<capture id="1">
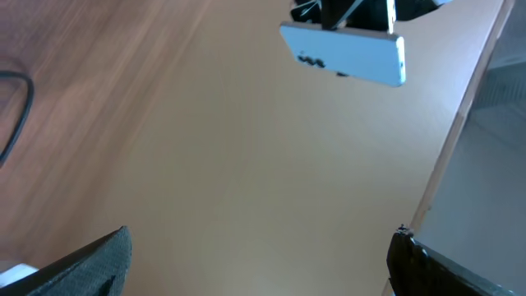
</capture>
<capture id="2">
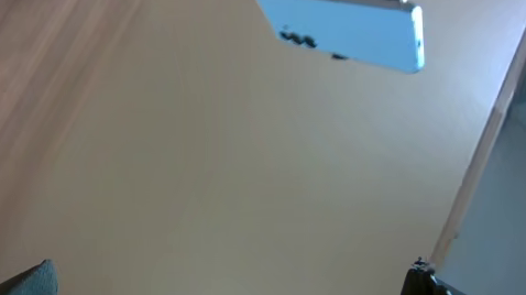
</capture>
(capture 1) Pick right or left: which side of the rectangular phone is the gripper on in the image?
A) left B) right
A

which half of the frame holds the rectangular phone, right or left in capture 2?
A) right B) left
A

